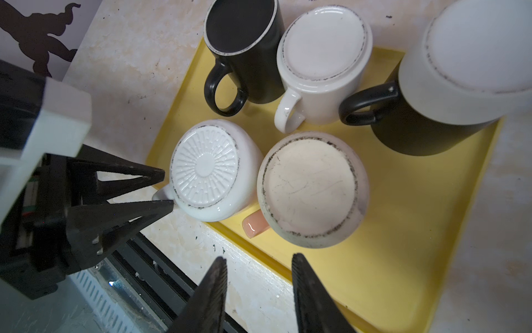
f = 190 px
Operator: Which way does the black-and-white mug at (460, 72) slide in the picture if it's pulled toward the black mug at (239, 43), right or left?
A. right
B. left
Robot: B. left
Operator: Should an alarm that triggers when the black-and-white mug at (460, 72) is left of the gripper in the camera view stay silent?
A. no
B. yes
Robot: B. yes
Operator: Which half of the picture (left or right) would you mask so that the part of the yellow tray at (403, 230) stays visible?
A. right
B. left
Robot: B. left
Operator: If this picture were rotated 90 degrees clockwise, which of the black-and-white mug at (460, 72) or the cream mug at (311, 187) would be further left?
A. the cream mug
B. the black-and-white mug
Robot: A. the cream mug
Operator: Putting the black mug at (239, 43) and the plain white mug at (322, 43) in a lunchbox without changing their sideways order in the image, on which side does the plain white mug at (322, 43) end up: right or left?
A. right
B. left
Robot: A. right
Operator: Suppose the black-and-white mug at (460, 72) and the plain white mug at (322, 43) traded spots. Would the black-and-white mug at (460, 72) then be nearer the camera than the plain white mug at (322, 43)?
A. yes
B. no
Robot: B. no
